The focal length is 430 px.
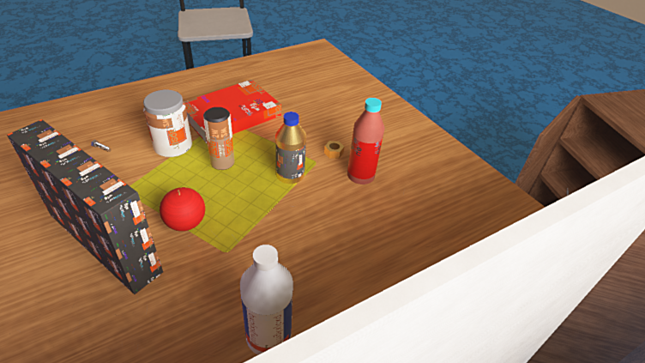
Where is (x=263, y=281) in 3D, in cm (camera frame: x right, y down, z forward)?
(-7.3, 12.3, 52.7)

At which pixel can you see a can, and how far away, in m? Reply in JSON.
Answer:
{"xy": [219, 137], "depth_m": 0.856}

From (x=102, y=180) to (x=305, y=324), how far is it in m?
0.376

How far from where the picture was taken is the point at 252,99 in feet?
3.496

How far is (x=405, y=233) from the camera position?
0.826 m

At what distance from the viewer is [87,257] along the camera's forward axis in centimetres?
73.4

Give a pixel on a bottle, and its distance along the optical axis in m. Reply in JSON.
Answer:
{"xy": [366, 143], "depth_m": 0.843}

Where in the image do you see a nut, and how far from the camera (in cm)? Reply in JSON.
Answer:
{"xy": [334, 149], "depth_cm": 96.5}

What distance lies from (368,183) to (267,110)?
0.317 metres

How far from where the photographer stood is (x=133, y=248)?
2.085ft

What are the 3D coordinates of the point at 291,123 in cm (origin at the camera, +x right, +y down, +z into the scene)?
(-6.0, -11.2, 81.5)

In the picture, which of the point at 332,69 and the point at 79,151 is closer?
the point at 79,151

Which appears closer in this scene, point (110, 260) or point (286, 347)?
point (286, 347)

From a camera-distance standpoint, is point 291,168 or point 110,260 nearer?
point 110,260

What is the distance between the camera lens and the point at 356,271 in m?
0.755

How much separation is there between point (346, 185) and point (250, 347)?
15.65 inches

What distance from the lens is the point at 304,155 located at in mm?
874

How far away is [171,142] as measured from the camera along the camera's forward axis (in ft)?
2.979

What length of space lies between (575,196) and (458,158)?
52.0 centimetres

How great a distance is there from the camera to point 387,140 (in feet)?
3.399
